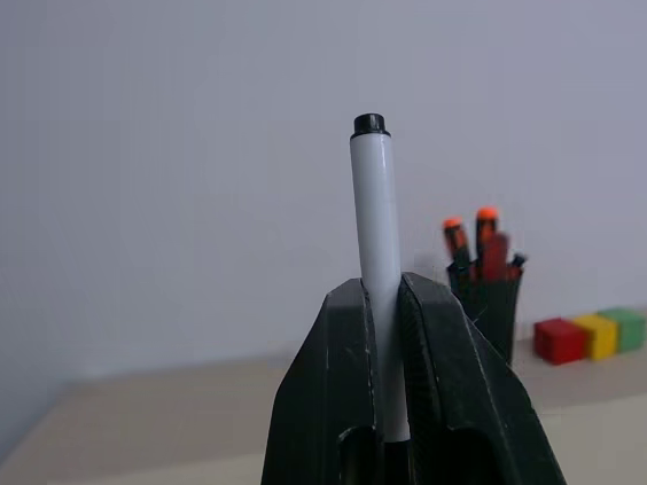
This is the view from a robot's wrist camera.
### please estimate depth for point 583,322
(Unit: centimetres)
51.3 cm

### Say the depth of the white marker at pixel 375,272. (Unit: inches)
3.7 in

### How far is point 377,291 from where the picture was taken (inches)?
3.6 in

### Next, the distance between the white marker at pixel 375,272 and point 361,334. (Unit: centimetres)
2.4 cm

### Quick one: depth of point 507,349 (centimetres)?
49.0 cm

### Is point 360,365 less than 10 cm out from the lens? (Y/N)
Y

